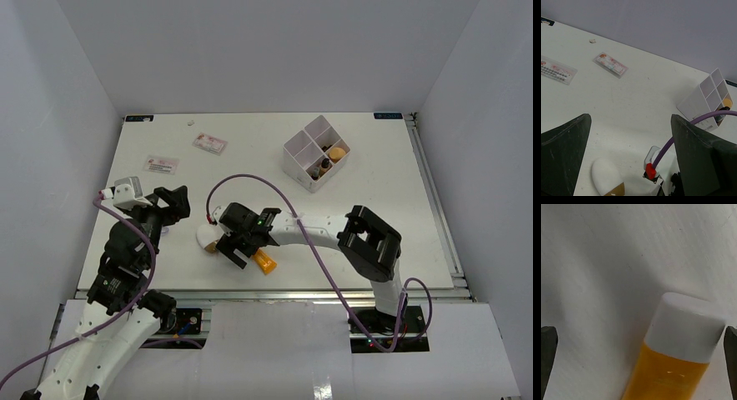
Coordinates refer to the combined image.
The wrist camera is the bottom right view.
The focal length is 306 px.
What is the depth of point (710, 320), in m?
0.142
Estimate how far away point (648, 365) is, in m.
0.150
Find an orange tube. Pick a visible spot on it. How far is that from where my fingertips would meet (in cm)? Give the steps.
Where the fingertips would meet: at (639, 335), depth ≈ 14.9 cm
Orange tube: at (664, 398), depth ≈ 15.6 cm
Ahead = object depth − fingertip depth = 15.6 − 14.9 = 0.7 cm
Right of the fingertips ≈ 1.3 cm
Down from the fingertips ≈ 3.3 cm
Straight-line distance = √(ahead² + right² + down²) = √(0.7² + 1.3² + 3.3²) = 3.6 cm
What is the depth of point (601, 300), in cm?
15.5
